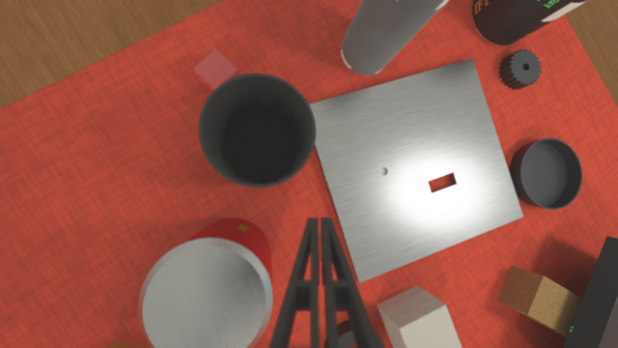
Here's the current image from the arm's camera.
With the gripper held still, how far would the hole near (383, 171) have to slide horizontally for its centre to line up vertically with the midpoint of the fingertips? Approx. 102 mm
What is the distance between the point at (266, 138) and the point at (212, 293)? Approx. 153 mm
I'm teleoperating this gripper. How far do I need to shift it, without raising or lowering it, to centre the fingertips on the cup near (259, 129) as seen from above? Approx. 60 mm
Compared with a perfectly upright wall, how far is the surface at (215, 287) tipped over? Approx. 90 deg
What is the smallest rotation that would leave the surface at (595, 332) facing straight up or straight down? Approx. 72 deg
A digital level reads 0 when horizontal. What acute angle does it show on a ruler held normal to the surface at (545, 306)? Approx. 90 deg
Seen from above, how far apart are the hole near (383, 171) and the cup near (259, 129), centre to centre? Approx. 126 mm
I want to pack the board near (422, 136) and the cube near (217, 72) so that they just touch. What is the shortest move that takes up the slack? Approx. 65 mm
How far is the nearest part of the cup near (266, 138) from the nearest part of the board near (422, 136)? Approx. 13 mm
